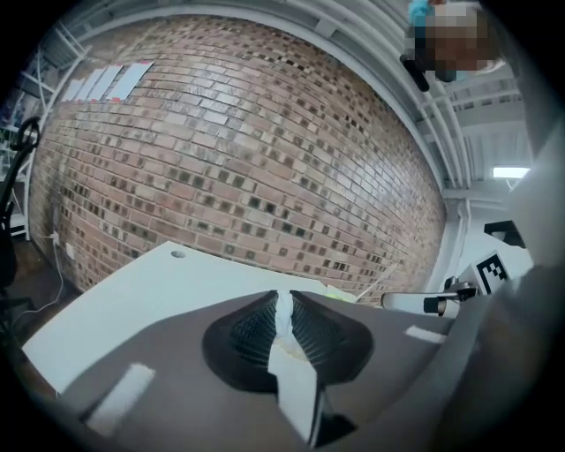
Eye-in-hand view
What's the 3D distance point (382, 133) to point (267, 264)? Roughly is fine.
They're about 124 cm apart.
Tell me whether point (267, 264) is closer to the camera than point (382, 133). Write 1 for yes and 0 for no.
1
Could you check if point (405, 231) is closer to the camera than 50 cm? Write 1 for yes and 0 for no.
0
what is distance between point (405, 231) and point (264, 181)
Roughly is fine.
Estimated: 135 cm.
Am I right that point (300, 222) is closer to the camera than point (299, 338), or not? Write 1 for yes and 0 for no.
0
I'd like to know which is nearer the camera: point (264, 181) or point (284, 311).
Point (284, 311), by the look of it.
